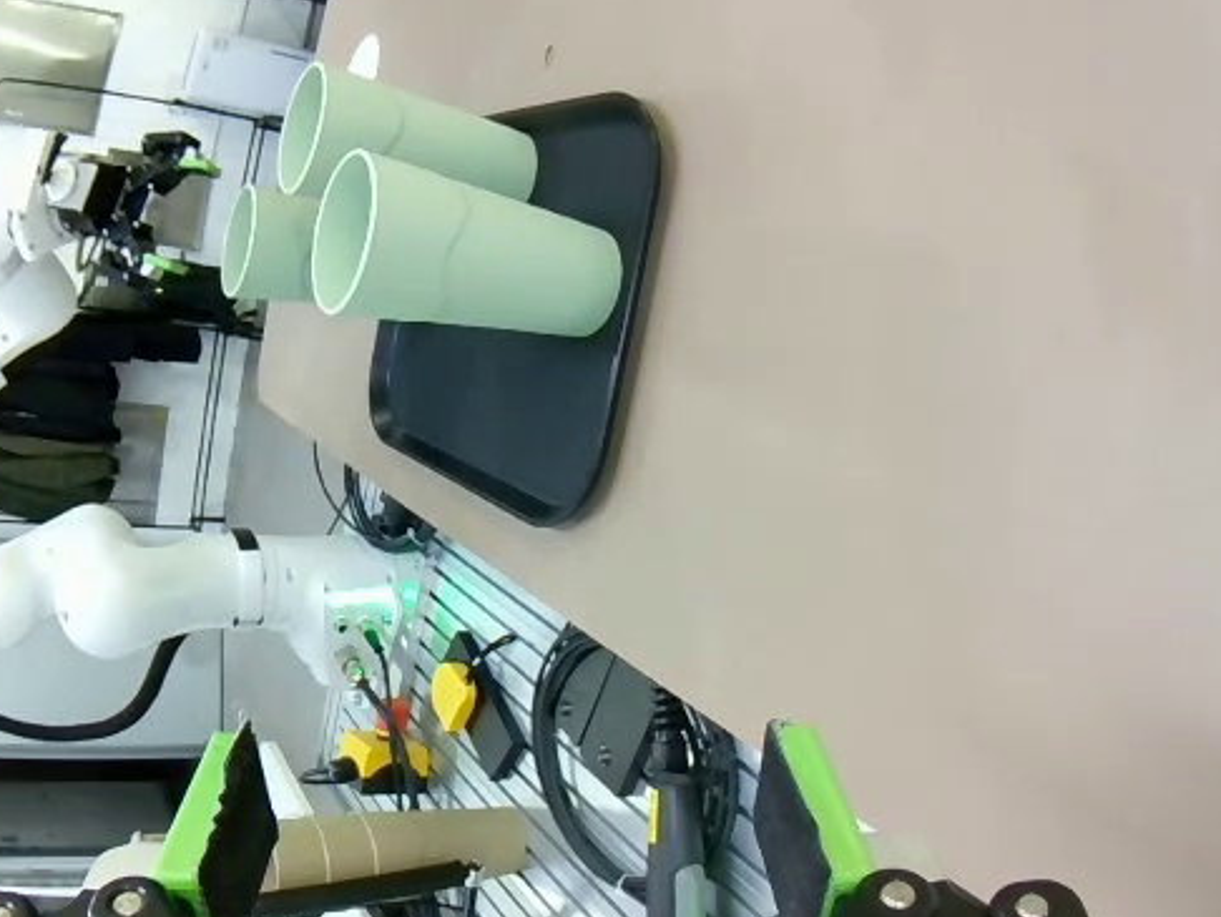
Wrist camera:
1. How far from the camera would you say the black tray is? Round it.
Maybe 60 centimetres.
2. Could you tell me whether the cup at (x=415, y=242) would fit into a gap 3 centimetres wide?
no
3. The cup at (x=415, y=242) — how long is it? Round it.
Approximately 17 centimetres.
